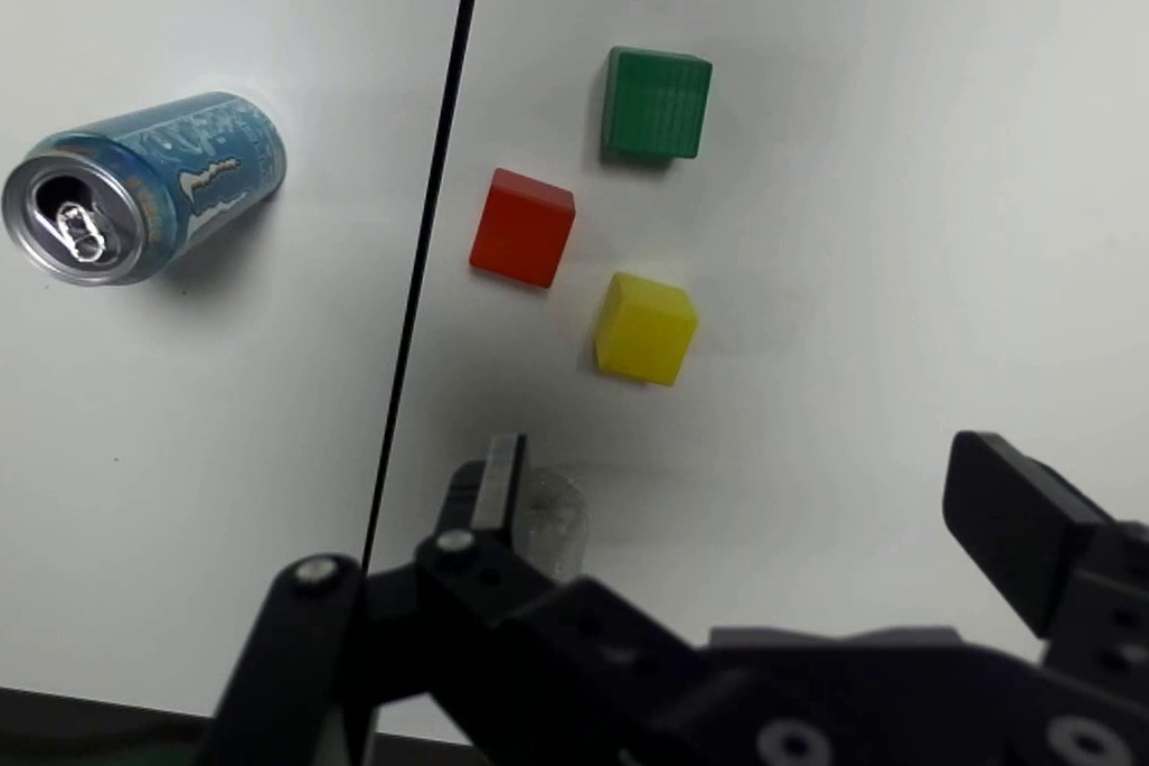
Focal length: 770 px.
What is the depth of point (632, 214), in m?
0.481
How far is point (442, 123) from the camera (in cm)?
46.0
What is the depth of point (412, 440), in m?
0.547
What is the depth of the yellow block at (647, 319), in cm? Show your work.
True span ≈ 6.2 cm
Edges: (632, 377), (658, 283)
Span in the image = √((658 − 632)² + (377 − 283)²) = 98 px
Distance from the camera = focal length × true span / span in the image = 770 × 6.2 / 98 = 48.7 cm
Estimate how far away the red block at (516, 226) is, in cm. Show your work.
True span ≈ 4.9 cm
Edges: (482, 215), (565, 242)
Span in the image = √((565 − 482)² + (242 − 215)²) = 87 px
Distance from the camera = focal length × true span / span in the image = 770 × 4.9 / 87 = 43.4 cm
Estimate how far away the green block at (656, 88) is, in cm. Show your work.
True span ≈ 5.3 cm
Edges: (649, 157), (661, 51)
Span in the image = √((661 − 649)² + (157 − 51)²) = 107 px
Distance from the camera = focal length × true span / span in the image = 770 × 5.3 / 107 = 38.1 cm
